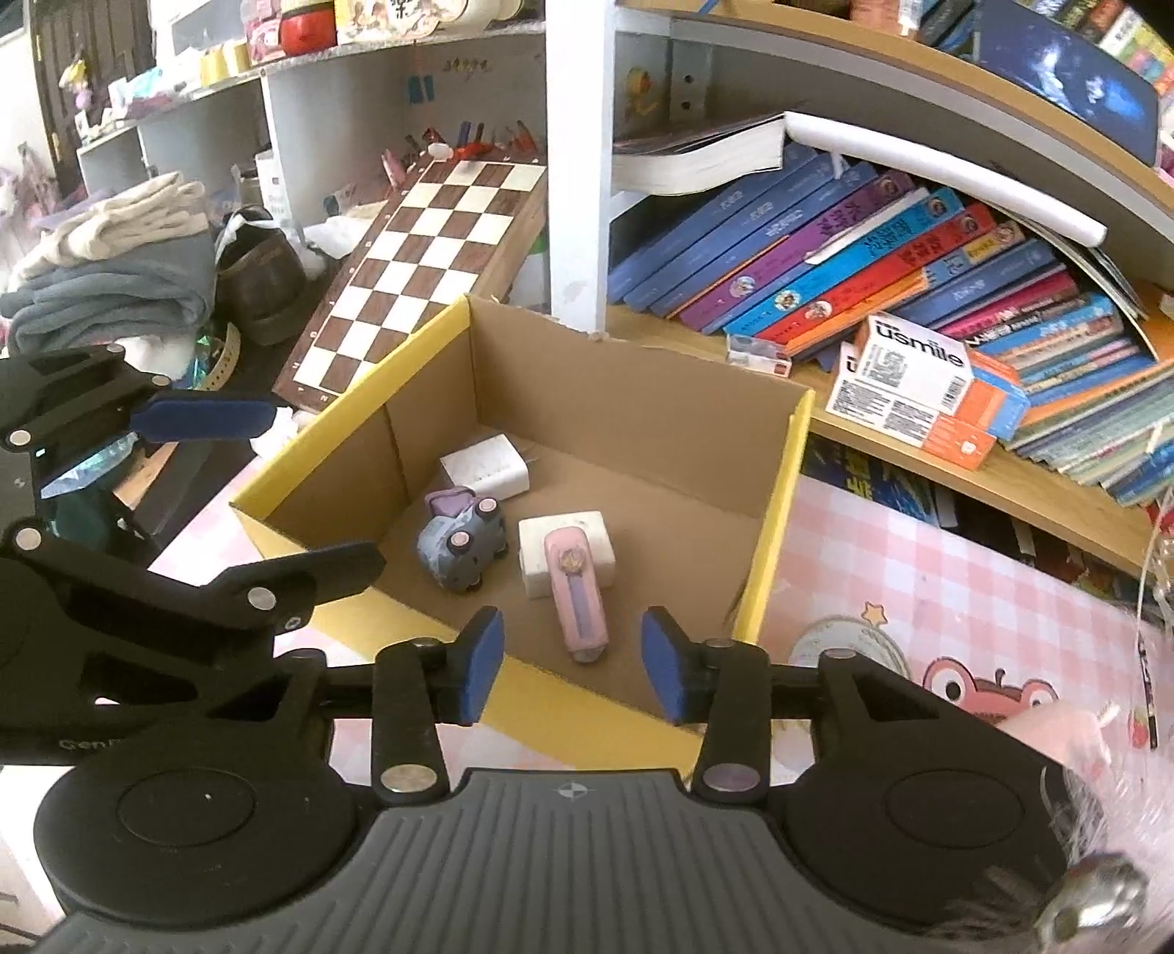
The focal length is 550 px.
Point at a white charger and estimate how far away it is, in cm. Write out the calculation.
Pixel: (489, 463)
Endpoints: (473, 442), (499, 501)
Size in pixels = sqrt((499 - 473)^2 + (501 - 442)^2) = 64 px
Real size: about 4.6 cm
Depth = focal length * real size / size in pixels = 550 * 4.6 / 64 = 39.5 cm
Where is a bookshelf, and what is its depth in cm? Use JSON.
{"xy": [807, 411], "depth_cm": 27.4}
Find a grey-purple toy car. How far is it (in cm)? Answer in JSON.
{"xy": [464, 542], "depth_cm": 30.3}
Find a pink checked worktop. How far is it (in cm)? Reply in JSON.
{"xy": [918, 573], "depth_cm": 34.3}
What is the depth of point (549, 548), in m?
0.297
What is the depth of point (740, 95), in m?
0.449
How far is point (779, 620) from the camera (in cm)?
32.2
